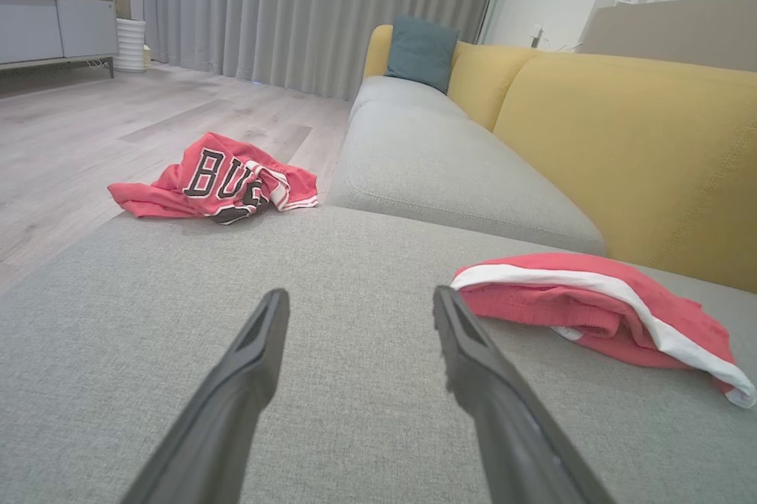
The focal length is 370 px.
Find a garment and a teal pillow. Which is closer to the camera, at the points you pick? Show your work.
Garment: pixel (227, 179), depth: about 39.7 cm
Teal pillow: pixel (423, 40), depth: about 246.5 cm
Comparison: 39.7 < 246.5
Answer: garment
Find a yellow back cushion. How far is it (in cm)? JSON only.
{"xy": [686, 149], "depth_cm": 62.2}
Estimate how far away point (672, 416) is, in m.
0.266
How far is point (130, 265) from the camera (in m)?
0.316
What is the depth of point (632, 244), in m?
0.705
